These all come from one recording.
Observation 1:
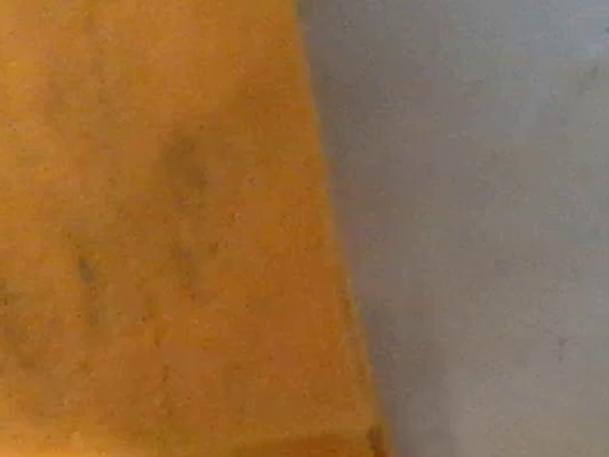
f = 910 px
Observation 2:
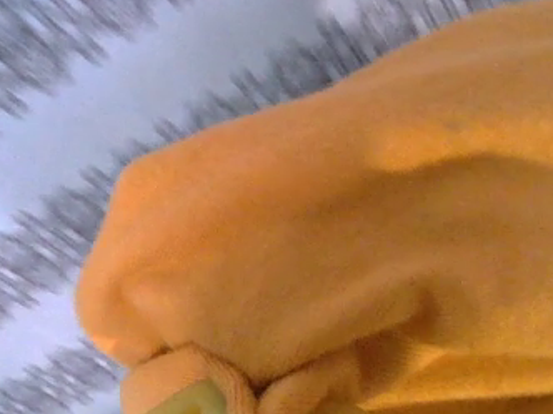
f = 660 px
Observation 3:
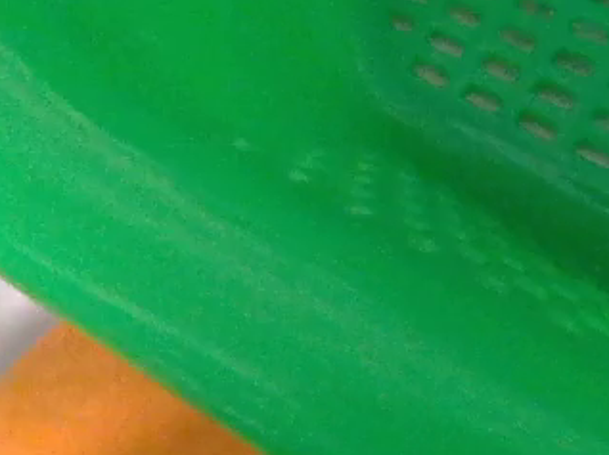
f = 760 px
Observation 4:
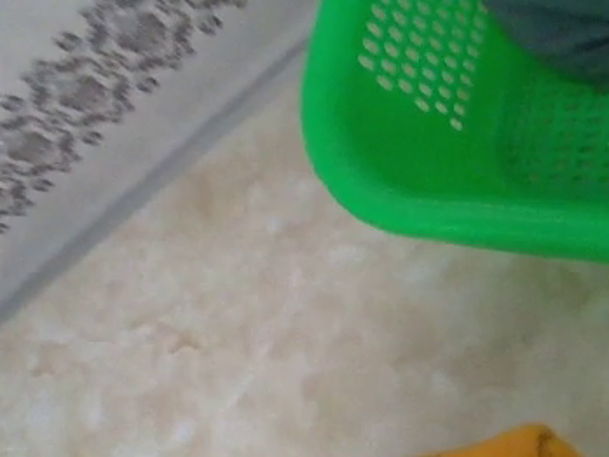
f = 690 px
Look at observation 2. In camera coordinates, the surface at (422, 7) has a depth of 38.7 centimetres.
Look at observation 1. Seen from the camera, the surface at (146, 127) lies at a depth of 6.9 centimetres.
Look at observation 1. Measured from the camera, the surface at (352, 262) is 7.4 centimetres away.
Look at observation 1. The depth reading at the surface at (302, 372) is 7.3 centimetres.
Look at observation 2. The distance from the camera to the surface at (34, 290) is 48.5 centimetres.
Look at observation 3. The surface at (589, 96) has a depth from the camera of 13.9 centimetres.
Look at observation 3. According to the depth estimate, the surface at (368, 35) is 14.6 centimetres from the camera.
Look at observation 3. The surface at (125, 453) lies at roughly 14.3 centimetres from the camera.
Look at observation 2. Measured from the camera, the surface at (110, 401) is 60.4 centimetres away.
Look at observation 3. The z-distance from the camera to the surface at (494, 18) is 14.4 centimetres.
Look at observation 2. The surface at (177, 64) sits 38.0 centimetres from the camera.
